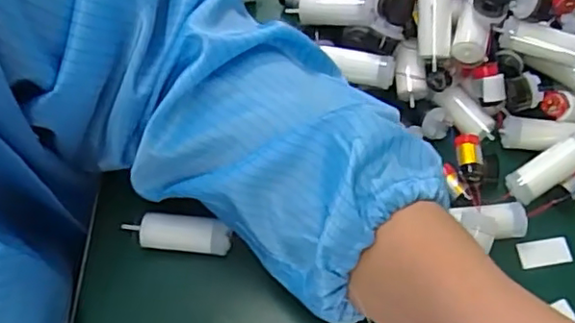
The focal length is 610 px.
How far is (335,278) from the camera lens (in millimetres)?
266

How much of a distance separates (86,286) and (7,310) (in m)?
0.091

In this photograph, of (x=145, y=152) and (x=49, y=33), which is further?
(x=145, y=152)

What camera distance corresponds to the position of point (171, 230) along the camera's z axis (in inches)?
13.94

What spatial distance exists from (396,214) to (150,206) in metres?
0.158

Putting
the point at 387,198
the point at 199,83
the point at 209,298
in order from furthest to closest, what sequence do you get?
the point at 209,298 > the point at 199,83 > the point at 387,198

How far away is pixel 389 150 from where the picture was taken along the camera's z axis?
0.268 meters

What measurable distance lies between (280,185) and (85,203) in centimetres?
15.1

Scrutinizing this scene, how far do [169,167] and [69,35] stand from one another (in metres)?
0.078

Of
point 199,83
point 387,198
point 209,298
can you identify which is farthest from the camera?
point 209,298

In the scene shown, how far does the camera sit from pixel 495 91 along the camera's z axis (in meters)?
0.364

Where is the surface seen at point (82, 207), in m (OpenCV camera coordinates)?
(-0.121, 0.027, 0.378)

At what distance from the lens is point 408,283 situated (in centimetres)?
25.0

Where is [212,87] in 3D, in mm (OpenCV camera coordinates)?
(-36, -36, 303)

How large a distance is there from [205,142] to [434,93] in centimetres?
16.2

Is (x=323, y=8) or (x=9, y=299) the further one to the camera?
(x=323, y=8)

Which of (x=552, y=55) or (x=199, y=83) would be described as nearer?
(x=199, y=83)

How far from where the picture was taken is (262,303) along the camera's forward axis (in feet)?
1.126

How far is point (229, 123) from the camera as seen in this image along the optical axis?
0.971 ft

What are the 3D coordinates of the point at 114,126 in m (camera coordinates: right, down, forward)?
(-0.090, -0.019, 0.332)

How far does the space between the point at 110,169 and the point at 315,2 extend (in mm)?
168

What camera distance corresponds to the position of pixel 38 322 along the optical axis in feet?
0.986

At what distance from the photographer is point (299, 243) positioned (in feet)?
0.946
